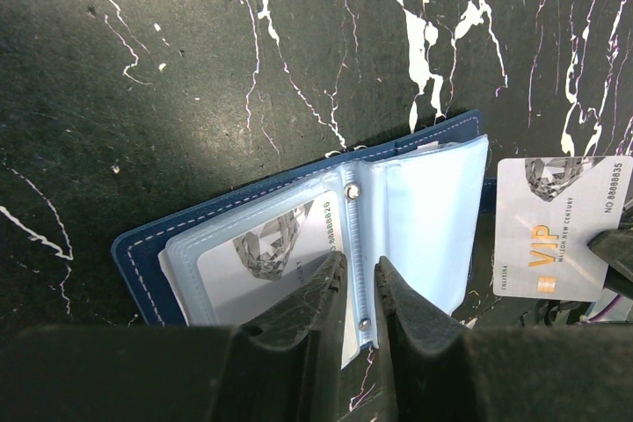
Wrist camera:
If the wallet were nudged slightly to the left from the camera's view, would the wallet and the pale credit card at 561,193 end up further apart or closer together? Further apart
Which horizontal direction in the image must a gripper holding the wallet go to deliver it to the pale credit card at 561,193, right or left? Right
